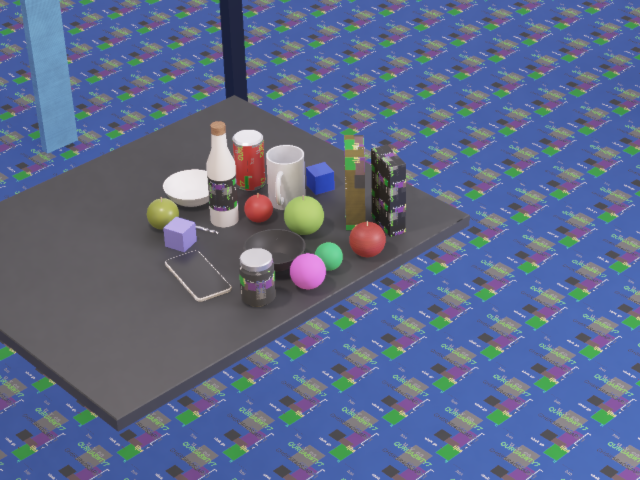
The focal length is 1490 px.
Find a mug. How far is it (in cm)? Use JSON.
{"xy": [285, 175], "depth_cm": 314.6}
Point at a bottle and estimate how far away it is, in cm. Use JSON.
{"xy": [221, 180], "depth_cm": 308.1}
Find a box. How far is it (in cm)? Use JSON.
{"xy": [388, 190], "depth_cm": 304.2}
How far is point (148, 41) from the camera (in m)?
5.742
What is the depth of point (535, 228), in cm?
460.0
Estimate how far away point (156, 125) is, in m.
5.195
